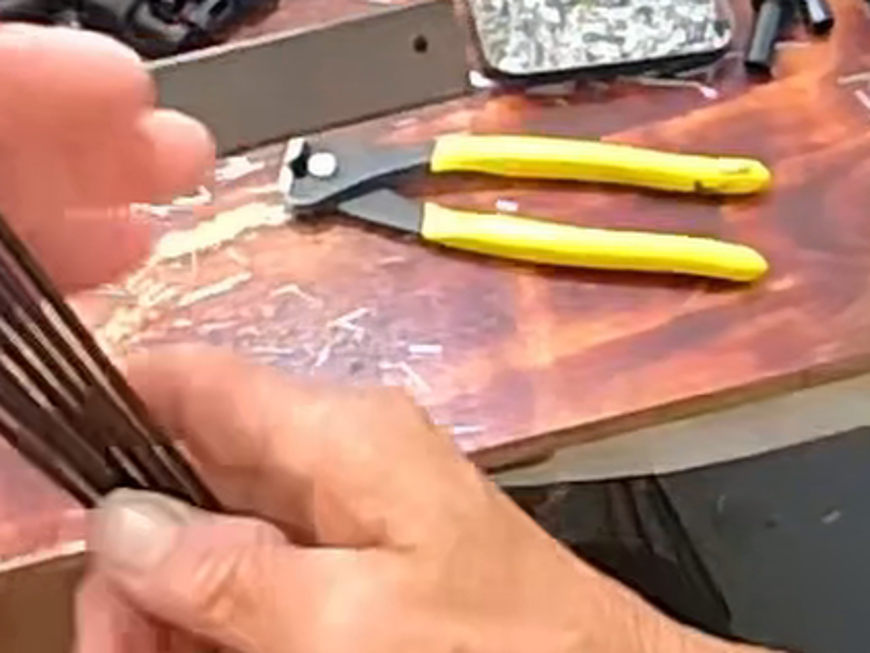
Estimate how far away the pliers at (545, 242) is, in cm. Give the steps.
Edge pixels: (287, 145), (766, 188)
Actual size across the view ≈ 17.0 cm
Apparent size = √((766 − 287)² + (188 − 145)²) = 481 px
Focal length ≈ 1500 px
Depth = focal length × actual size / apparent size = 1500 × 17.0 / 481 = 53.0 cm
